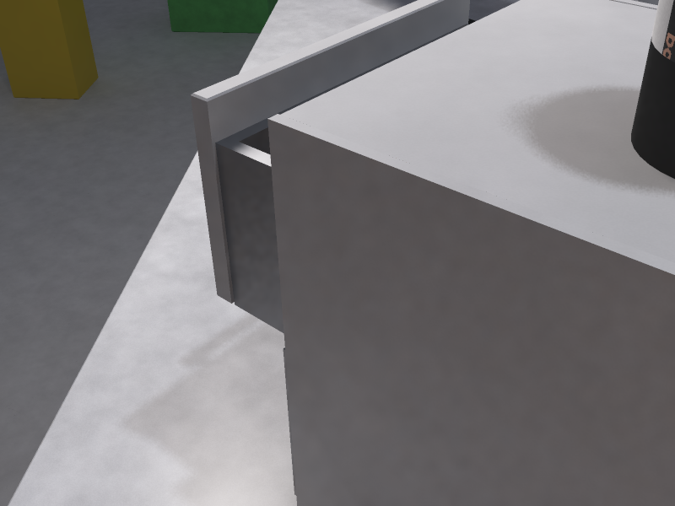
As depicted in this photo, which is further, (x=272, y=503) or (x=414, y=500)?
(x=272, y=503)

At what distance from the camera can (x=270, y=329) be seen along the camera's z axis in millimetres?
638

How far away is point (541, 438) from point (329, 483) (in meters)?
0.164

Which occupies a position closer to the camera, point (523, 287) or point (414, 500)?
point (523, 287)

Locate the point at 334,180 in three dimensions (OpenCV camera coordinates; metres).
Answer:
(-0.001, -0.030, 0.323)

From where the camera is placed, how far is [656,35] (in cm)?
28.3

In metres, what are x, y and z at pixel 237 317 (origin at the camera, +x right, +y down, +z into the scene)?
(-0.082, 0.053, 0.651)

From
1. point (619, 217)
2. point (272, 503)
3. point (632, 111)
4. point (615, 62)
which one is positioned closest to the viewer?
point (619, 217)

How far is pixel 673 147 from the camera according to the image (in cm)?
28.2

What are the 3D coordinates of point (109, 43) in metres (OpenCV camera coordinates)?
(-1.034, -0.950, 3.606)

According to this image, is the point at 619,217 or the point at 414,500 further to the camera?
the point at 414,500

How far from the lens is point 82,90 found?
3117 millimetres

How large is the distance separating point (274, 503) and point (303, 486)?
0.157 feet

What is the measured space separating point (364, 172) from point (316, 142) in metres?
0.025

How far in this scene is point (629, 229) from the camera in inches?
10.24

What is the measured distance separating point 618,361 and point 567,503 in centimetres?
8.0

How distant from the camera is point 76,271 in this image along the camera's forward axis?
2.154 meters

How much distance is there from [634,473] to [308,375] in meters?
0.170

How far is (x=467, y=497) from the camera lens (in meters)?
0.360

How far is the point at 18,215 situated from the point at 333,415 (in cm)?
222.2

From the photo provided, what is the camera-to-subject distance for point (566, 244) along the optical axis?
10.24 inches

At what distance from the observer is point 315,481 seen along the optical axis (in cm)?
44.9

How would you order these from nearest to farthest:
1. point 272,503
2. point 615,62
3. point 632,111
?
point 632,111
point 615,62
point 272,503
